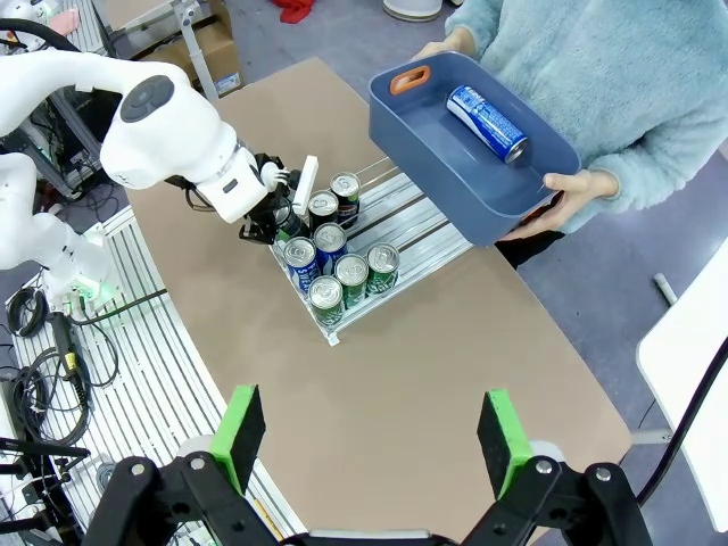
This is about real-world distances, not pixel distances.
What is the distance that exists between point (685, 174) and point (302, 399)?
75.2 cm

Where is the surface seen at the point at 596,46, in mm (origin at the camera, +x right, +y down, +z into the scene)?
(327, -331, 436)

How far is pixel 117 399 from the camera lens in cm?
80.2

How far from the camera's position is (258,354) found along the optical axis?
71.5 cm

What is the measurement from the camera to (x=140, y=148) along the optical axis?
1.280 ft

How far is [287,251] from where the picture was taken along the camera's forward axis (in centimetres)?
63.0

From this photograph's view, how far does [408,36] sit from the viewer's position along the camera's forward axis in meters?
2.230

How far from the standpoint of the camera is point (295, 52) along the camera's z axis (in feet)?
7.084

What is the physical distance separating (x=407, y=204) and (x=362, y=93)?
149.8 centimetres

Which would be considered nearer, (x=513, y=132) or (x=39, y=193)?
(x=513, y=132)

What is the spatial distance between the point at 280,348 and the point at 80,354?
1.834 feet

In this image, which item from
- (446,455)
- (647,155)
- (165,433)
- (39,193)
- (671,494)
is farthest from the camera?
(39,193)

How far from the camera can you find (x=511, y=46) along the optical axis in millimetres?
567

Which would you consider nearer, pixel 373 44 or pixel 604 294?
pixel 604 294

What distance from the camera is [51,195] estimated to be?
179.9 cm

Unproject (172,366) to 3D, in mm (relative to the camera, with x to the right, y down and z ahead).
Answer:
(-424, 186, 834)

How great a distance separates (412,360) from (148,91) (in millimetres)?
582

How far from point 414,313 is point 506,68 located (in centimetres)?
46.4

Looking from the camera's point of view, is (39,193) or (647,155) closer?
(647,155)

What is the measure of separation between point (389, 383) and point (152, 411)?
53.3 centimetres

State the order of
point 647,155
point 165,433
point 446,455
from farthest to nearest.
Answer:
1. point 165,433
2. point 446,455
3. point 647,155

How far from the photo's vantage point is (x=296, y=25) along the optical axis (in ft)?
7.420

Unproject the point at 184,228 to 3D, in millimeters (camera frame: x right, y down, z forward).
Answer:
(-373, -116, 802)
